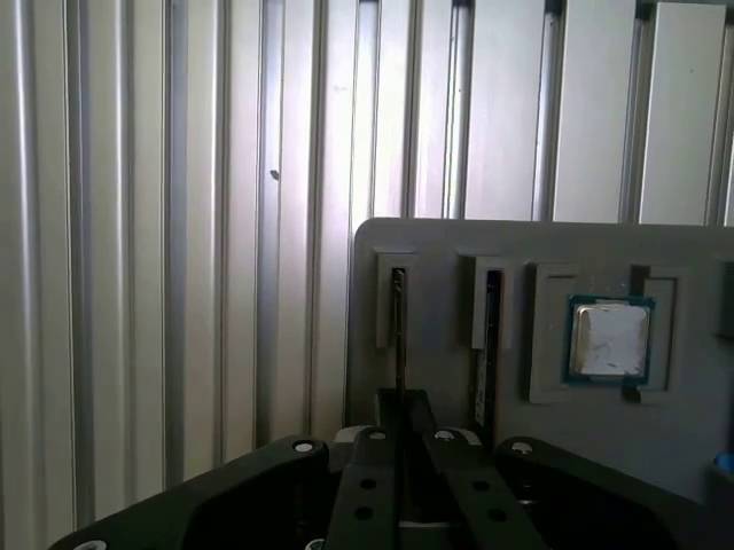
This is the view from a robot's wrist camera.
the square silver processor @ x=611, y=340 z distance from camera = 18cm
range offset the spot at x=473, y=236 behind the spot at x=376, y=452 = 8cm
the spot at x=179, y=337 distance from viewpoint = 20cm
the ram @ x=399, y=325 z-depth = 17cm
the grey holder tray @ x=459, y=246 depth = 19cm
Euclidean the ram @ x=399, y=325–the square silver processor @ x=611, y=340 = 9cm
